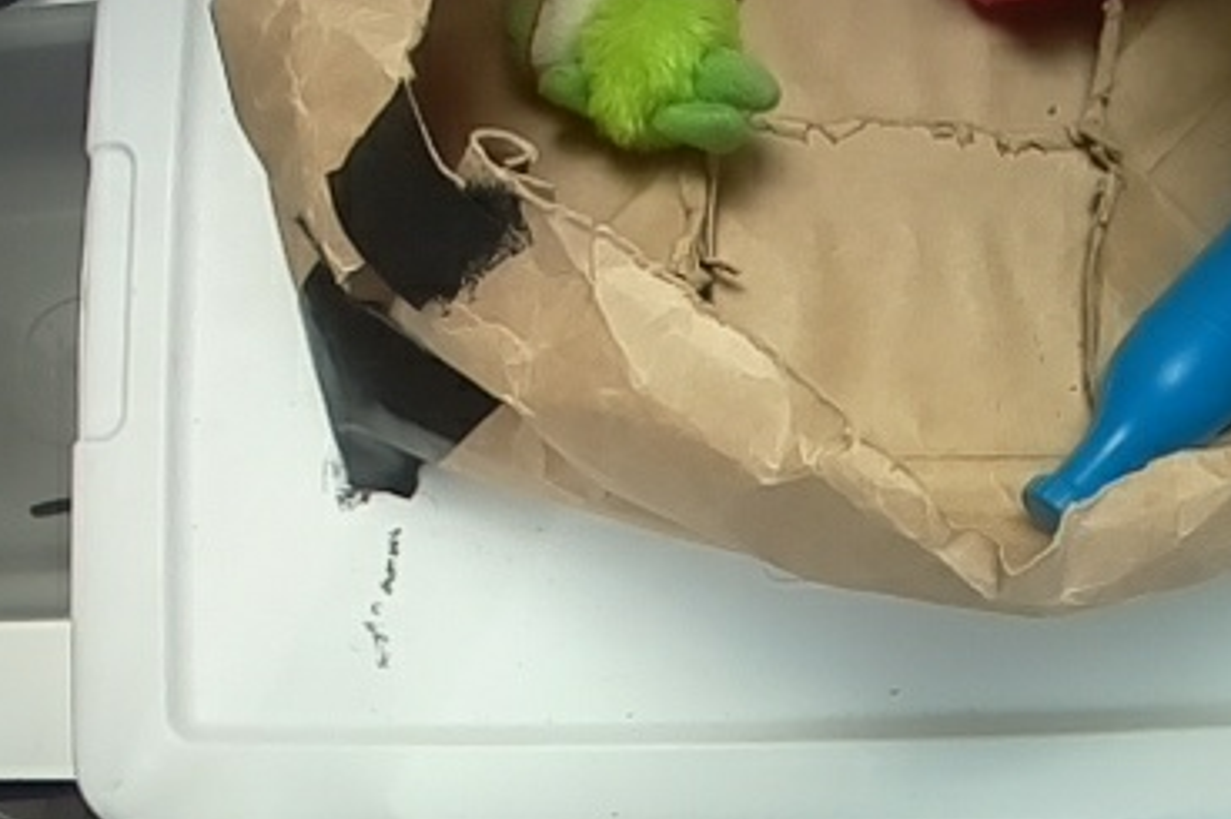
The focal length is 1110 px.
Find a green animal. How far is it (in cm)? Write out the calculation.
Position in the image: (640, 51)
Edge pixels: (513, 41), (737, 41)
Size in pixels = 737 - 513 = 224 px
Actual size ~ 5.4 cm
Depth = focal length * actual size / size in pixels = 1110 * 5.4 / 224 = 26.8 cm
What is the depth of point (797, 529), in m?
0.18
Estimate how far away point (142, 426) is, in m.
0.29
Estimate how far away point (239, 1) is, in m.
0.20
